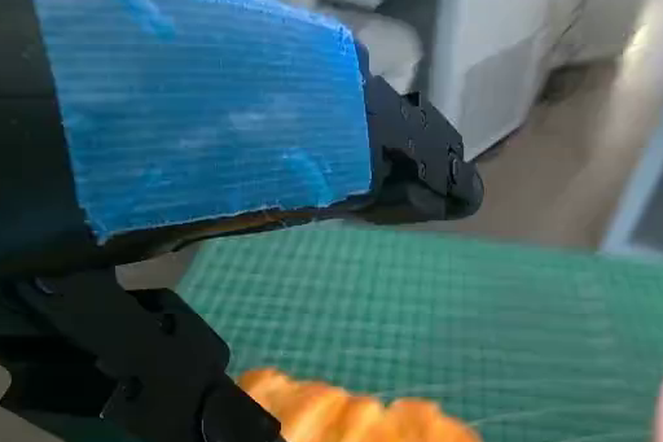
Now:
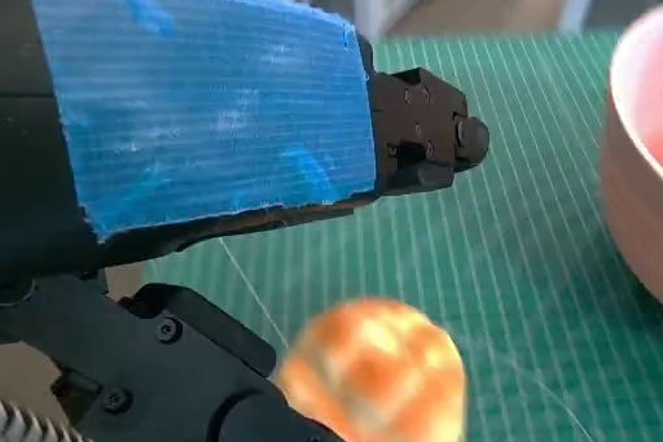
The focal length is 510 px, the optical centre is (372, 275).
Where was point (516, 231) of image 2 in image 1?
out of view
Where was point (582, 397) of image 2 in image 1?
out of view
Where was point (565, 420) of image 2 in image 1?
out of view
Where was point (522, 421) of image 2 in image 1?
out of view
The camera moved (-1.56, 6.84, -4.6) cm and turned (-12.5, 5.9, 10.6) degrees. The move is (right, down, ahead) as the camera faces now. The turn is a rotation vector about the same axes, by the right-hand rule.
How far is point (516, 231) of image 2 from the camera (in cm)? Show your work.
Same point in image 1: out of view, so can't triangulate
Depth by eye ≈ 30.3 cm
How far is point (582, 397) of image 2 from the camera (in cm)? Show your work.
Same point in image 1: out of view, so can't triangulate
Depth by eye ≈ 24.0 cm
